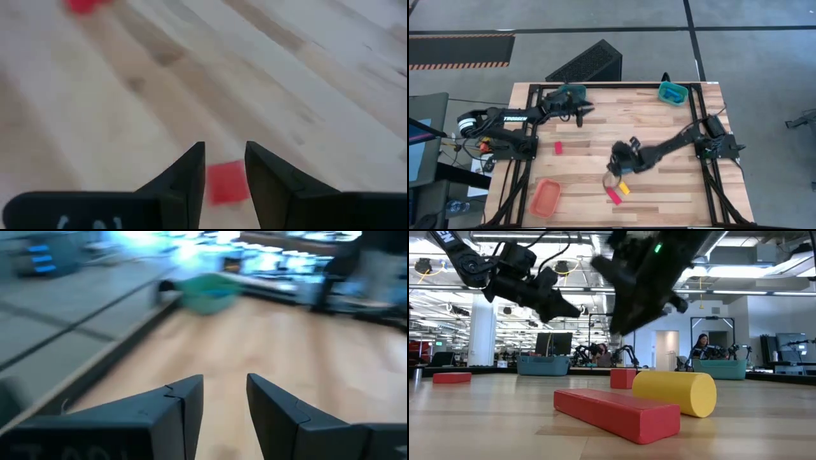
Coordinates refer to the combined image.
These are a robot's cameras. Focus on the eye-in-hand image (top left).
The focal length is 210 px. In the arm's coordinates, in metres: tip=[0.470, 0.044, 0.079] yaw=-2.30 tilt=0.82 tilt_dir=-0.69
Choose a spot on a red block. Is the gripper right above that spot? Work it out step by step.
Red block: pixel (226, 181)
Going straight down, the gripper lands at: (221, 177)
Offset right in the picture ~ 0.004 m
Offset up in the picture ~ -0.003 m
Picture right, in the arm's axes = (cos(yaw), sin(yaw)) = (cos(-2.30), sin(-2.30)) = (-0.666, -0.746)
Picture up, in the arm's axes = (-sin(yaw), cos(yaw)) = (0.746, -0.666)
Move = offset right * picture right + offset up * picture up = 0.004 * (-0.666, -0.746) + (-0.003) * (0.746, -0.666) = (-0.005, -0.001) m
Target = tip + move = (0.470, 0.044) + (-0.005, -0.001) = (0.465, 0.043) m
Distance to move = sqrt((-0.005)**2 + (-0.001)**2) = 0.005 m
Lined up (within 0.02 m)? 0.005 < 0.02, so yes
